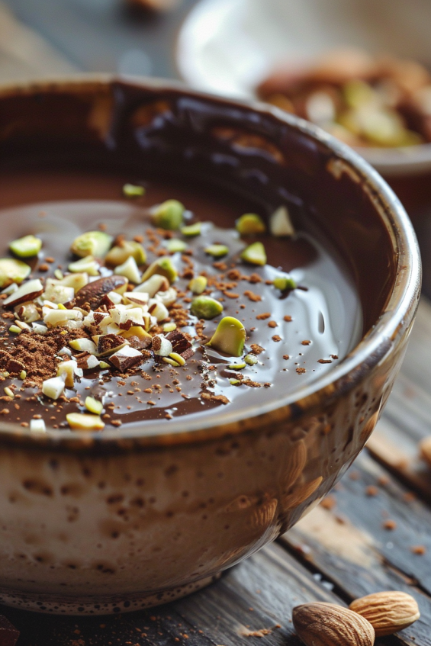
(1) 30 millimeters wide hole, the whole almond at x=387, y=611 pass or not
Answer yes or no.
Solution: Yes
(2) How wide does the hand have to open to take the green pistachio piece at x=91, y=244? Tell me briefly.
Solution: Roughly 8 millimeters.
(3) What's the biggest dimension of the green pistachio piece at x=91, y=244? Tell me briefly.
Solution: Approximately 13 millimeters.
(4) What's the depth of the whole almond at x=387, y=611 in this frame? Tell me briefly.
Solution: About 318 millimeters from the camera.
